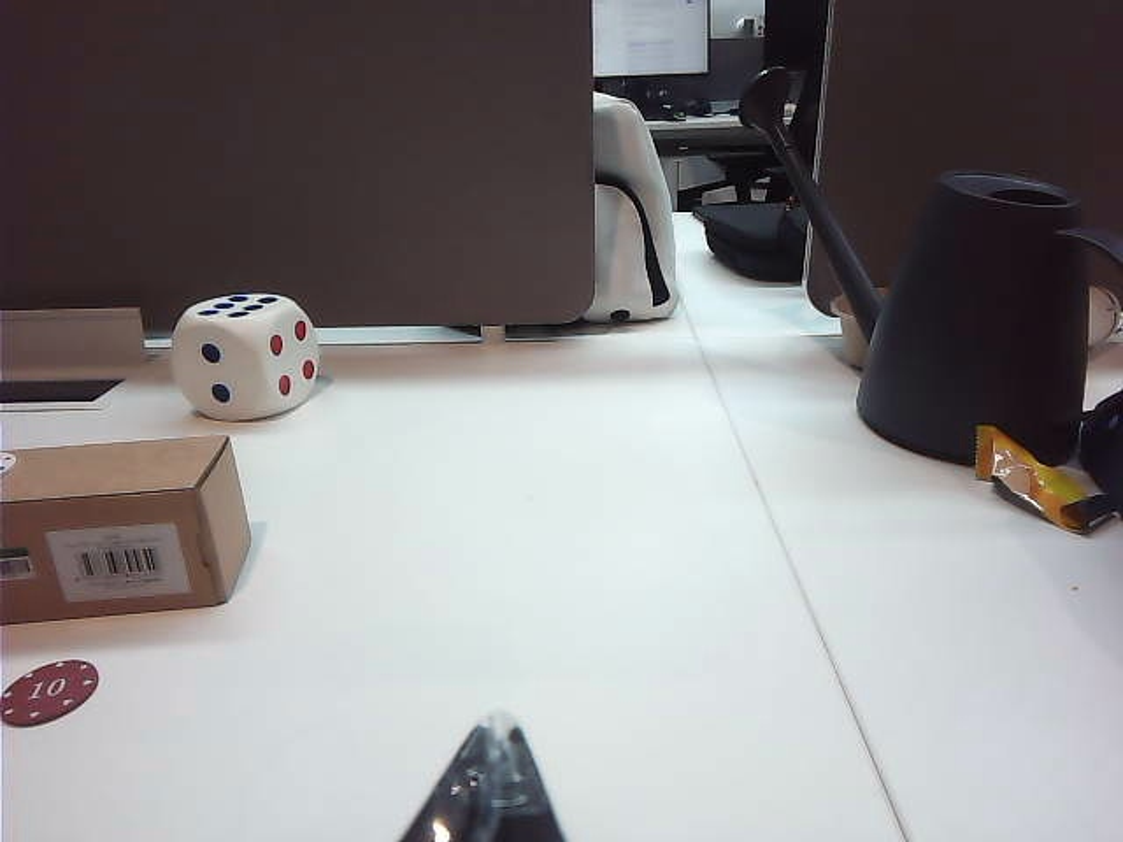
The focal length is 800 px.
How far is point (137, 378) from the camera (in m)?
0.718
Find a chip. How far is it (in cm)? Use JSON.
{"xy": [48, 693], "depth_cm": 34.9}
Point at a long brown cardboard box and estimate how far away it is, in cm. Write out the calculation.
Pixel: (116, 520)
Endpoints: (116, 442), (128, 613)
Size in the image = sqrt((128 - 116)**2 + (613 - 442)**2) = 171 px
Real size ~ 9.0 cm
Distance = focal length * real size / size in the image = 800 * 9.0 / 171 = 42.1 cm
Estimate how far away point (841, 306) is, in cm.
71.7
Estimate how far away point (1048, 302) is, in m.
0.493
